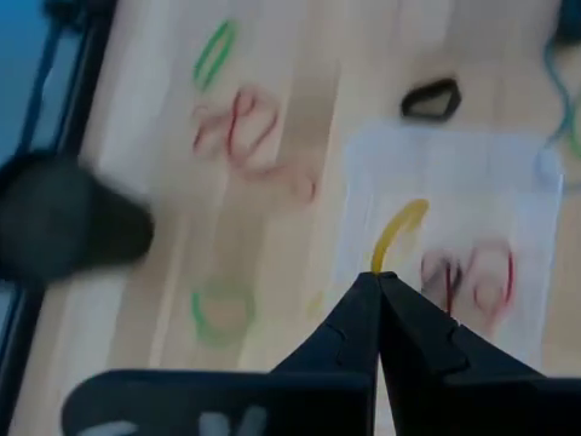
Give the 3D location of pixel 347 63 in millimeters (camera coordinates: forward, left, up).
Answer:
(371, -55, 147)

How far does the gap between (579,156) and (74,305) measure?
49.4cm

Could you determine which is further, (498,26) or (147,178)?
(147,178)

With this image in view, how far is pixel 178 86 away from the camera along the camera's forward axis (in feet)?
1.423

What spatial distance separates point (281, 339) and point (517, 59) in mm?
317

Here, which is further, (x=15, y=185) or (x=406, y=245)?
(x=15, y=185)

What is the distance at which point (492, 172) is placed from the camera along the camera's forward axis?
12.15 inches

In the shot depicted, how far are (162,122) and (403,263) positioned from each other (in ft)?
0.953

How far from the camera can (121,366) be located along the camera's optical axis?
39.6 centimetres

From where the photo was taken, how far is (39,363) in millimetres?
430

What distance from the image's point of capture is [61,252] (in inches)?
12.87

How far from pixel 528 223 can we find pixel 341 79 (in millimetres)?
209

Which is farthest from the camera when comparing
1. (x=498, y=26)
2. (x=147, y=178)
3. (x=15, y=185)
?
(x=147, y=178)

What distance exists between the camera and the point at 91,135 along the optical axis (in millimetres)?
462

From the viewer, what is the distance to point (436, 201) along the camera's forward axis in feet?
1.048

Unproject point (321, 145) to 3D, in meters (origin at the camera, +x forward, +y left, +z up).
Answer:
(0.365, -0.030, 0.067)

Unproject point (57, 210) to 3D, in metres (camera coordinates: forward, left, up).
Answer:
(0.341, 0.191, 0.006)

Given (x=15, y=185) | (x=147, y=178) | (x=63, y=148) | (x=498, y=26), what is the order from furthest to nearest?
(x=63, y=148)
(x=147, y=178)
(x=15, y=185)
(x=498, y=26)

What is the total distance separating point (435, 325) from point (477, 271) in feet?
0.846

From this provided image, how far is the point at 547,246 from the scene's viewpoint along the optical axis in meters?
0.285

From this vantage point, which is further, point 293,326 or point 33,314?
point 33,314

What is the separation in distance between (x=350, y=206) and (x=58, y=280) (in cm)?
24.2

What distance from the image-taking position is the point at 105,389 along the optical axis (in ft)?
0.121
